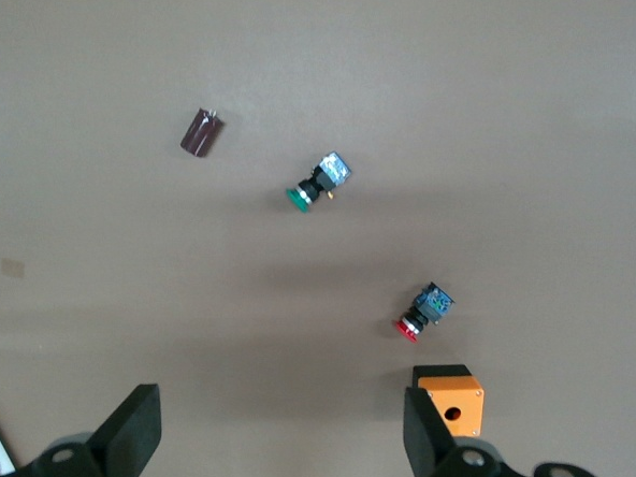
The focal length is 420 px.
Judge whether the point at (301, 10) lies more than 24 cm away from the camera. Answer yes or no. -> Yes.
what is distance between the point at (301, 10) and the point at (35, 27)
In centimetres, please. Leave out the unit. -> 30.9
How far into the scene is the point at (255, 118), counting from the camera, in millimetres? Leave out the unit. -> 508
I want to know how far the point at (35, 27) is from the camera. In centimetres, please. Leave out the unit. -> 47.9
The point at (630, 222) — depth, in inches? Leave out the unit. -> 21.6
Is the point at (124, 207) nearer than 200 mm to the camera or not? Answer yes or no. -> No.
